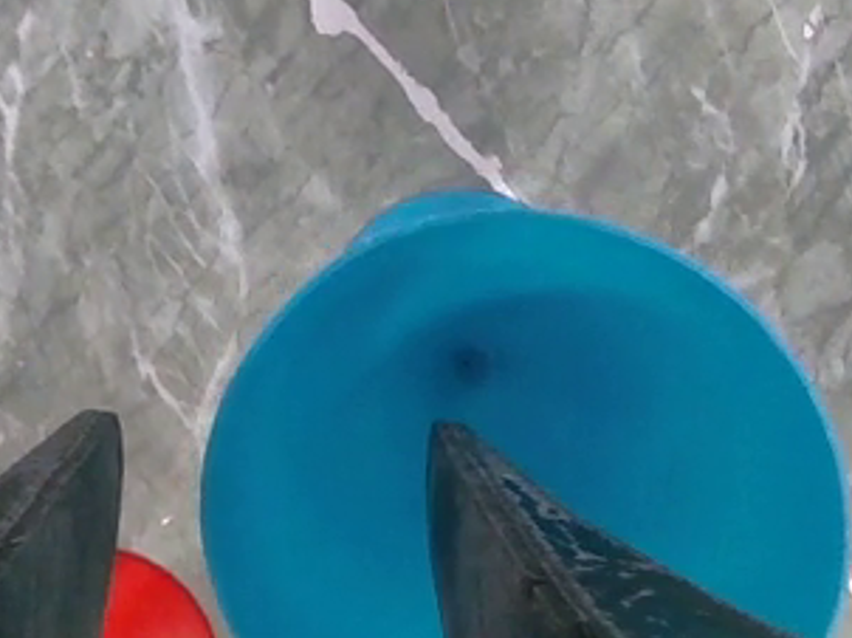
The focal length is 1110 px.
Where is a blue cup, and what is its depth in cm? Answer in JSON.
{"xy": [557, 334], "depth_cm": 17.4}
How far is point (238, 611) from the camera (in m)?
0.149
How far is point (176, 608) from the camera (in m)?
0.323
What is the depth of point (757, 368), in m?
0.145
